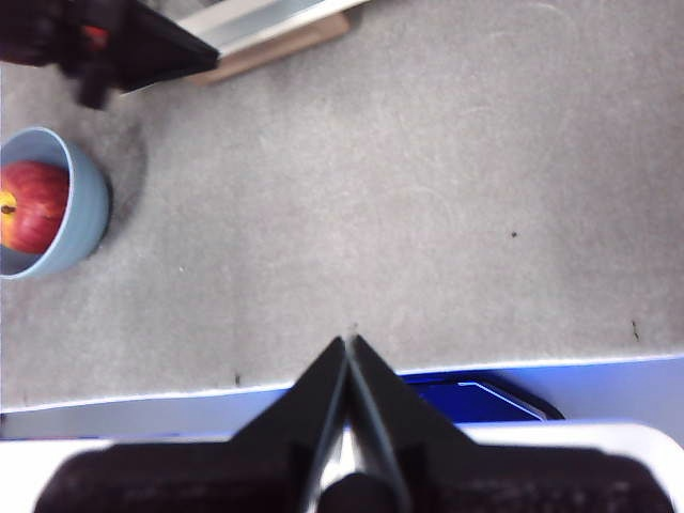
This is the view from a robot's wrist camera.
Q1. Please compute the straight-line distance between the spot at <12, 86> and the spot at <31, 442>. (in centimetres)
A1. ~35.2cm

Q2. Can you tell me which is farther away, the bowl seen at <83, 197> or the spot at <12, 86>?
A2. The spot at <12, 86>

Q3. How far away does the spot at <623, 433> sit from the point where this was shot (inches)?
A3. ~9.1in

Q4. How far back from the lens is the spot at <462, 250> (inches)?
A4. ~11.5in

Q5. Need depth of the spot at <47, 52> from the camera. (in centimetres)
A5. ~27.4cm

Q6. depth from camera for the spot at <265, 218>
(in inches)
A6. ~13.8in

